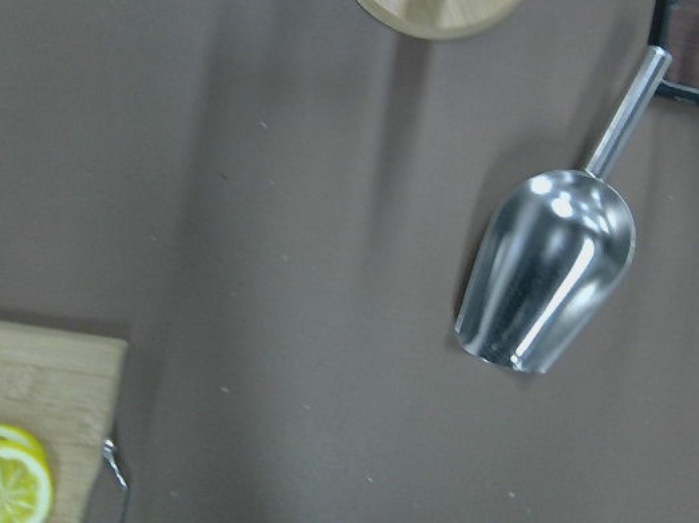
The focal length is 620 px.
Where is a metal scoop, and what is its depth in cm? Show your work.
Location: (557, 242)
Edges: (534, 176), (632, 252)
Span in pixels = sqrt((632 - 534)^2 + (252 - 176)^2) = 124 px
Physical span: about 8.3 cm
Depth = focal length * physical span / span in pixels = 620 * 8.3 / 124 = 41.5 cm
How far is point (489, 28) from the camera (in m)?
0.43
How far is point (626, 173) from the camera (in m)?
0.45
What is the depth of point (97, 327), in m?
0.39
